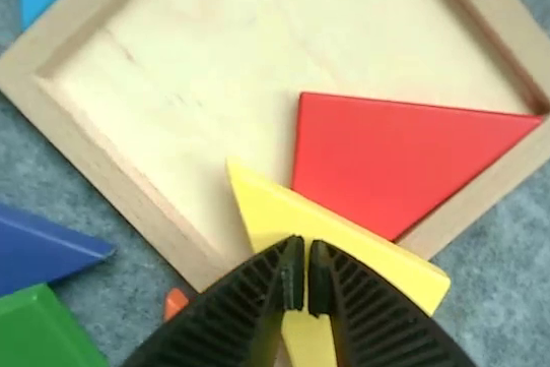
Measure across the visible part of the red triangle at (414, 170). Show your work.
True size ≈ 3.5 cm
Opposite edges: (408, 228), (421, 104)
Size in pixels = √((421 - 408)² + (228 - 104)²) = 125 px
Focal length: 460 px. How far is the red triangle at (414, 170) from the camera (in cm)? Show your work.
Depth = focal length × true size / size in pixels = 460 × 3.5 / 125 = 12.9 cm
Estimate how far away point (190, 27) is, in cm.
12.9
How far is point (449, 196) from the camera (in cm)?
13.1
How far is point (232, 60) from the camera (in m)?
0.130
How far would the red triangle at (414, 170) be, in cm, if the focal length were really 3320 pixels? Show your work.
Depth = focal length × true size / size in pixels = 3320 × 3.5 / 125 = 93.0 cm
